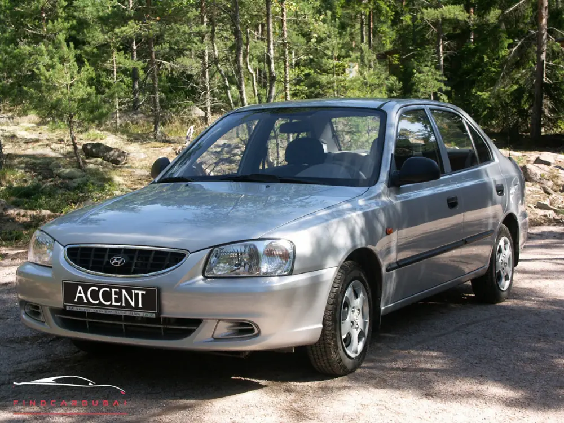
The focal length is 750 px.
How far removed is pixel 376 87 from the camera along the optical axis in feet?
134

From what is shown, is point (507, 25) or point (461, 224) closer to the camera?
point (461, 224)

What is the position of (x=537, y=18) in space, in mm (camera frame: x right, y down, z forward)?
(11480, -8645, 33750)

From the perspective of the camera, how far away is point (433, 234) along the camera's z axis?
5453 mm

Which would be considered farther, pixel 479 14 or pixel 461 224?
pixel 479 14

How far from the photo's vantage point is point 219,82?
43.8 meters

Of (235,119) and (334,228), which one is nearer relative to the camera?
(334,228)

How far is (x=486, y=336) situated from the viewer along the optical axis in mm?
5492

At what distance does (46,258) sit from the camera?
168 inches

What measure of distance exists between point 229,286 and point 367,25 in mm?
60894

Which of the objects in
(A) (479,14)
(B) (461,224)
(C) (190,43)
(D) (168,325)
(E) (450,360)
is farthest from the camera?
(A) (479,14)

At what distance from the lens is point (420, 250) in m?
5.28

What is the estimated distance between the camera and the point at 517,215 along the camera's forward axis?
696 centimetres

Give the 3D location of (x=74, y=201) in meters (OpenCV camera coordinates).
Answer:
(-4.74, -0.24, 17.20)

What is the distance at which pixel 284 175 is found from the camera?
509 cm

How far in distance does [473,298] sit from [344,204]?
2814 mm

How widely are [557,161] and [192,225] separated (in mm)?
17971

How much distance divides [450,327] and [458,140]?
5.33 feet

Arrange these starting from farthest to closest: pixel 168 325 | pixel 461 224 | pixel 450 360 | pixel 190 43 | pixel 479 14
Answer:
pixel 479 14, pixel 190 43, pixel 461 224, pixel 450 360, pixel 168 325

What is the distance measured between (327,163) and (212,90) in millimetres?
35758

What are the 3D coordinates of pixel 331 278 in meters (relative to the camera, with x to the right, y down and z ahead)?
(0.27, 0.37, 4.15)

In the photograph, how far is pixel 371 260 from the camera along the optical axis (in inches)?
186

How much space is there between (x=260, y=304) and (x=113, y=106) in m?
20.9
